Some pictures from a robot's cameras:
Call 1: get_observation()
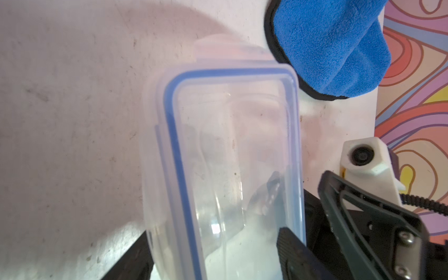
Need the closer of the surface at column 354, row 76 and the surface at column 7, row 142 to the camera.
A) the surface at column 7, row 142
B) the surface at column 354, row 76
A) the surface at column 7, row 142
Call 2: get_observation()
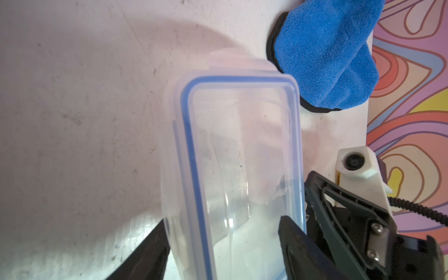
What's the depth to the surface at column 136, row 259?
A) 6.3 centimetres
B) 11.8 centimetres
A) 6.3 centimetres
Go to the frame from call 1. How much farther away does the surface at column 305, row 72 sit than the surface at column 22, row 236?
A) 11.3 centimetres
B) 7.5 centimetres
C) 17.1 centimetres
A) 11.3 centimetres
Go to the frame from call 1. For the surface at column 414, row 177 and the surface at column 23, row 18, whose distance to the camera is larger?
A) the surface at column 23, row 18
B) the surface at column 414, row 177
B) the surface at column 414, row 177
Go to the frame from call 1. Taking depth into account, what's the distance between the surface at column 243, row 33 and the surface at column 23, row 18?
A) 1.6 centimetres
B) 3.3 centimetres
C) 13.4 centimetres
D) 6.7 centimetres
C) 13.4 centimetres
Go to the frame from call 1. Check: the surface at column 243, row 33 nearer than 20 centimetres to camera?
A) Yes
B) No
A) Yes
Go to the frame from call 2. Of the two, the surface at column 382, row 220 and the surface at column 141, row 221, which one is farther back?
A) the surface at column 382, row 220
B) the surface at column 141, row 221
A) the surface at column 382, row 220
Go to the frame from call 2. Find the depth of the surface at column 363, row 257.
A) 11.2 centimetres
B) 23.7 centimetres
A) 11.2 centimetres
